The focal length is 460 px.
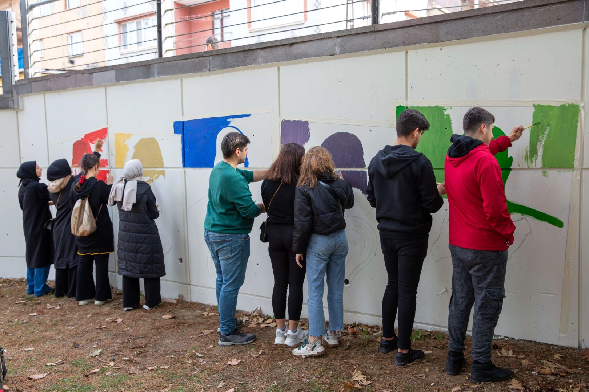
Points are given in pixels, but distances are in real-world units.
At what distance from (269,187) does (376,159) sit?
3.42 feet

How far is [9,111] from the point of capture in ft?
25.3

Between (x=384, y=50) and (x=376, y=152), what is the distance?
99 cm

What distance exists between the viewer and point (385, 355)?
407 cm

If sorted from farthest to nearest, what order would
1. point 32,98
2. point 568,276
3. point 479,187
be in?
point 32,98
point 568,276
point 479,187

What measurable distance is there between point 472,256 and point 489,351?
0.74 m

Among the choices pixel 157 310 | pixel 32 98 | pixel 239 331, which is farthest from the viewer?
pixel 32 98

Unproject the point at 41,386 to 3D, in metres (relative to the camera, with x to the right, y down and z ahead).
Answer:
(-2.12, 1.60, 3.87)

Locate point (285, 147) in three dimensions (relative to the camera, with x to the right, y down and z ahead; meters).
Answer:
(-0.08, -0.45, 4.25)

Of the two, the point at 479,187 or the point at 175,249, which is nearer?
the point at 479,187

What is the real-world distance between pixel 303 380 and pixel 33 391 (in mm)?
2207

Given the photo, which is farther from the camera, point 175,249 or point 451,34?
point 175,249

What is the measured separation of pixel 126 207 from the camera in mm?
5613

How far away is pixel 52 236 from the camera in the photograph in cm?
691

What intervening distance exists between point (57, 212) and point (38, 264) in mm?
873

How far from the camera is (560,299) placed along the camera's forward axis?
389cm

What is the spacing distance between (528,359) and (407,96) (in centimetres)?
251

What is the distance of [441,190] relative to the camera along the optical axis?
152 inches

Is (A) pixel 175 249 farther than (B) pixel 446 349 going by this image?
Yes

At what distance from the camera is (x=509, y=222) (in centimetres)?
321

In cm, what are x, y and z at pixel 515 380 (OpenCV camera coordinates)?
(162, 135, 338)

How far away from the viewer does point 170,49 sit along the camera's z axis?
20.9 feet

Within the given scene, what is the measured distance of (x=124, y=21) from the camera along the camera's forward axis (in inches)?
840
